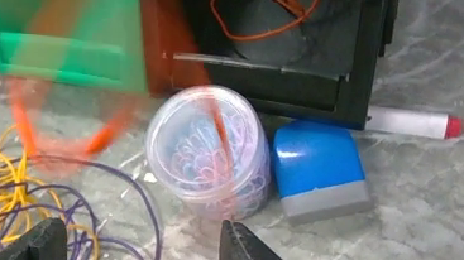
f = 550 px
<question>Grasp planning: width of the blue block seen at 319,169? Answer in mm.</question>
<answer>Somewhere near 42 mm.</answer>
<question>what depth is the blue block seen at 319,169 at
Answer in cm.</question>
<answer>The blue block seen at 319,169 sits about 27.8 cm away.</answer>
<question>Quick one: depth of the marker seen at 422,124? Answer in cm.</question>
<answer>Somewhere near 28.1 cm.</answer>
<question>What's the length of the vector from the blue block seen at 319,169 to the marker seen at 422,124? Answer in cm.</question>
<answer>I'd say 5.9 cm.</answer>
